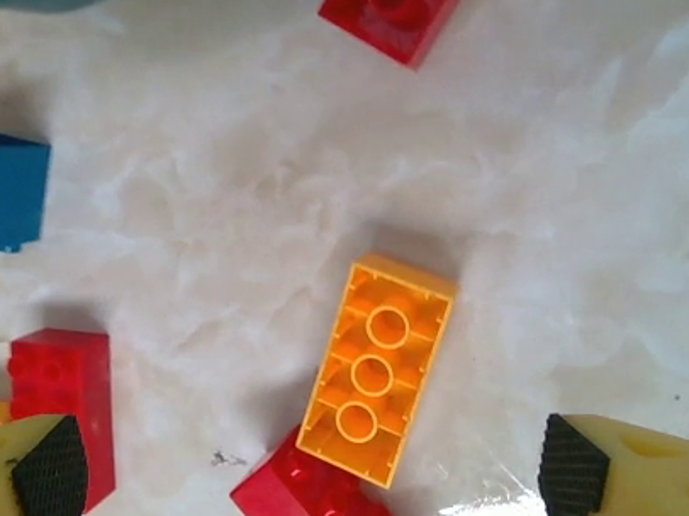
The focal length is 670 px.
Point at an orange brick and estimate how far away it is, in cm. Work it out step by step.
Position in the image: (375, 370)
Edges: (339, 467), (409, 266)
Size in the image = sqrt((409 - 339)^2 + (467 - 266)^2) = 213 px
True size ≈ 6.6 cm
Depth = focal length * true size / size in the image = 670 * 6.6 / 213 = 20.8 cm
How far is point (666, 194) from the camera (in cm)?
19.2
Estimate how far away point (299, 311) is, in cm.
23.1
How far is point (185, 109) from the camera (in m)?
0.24
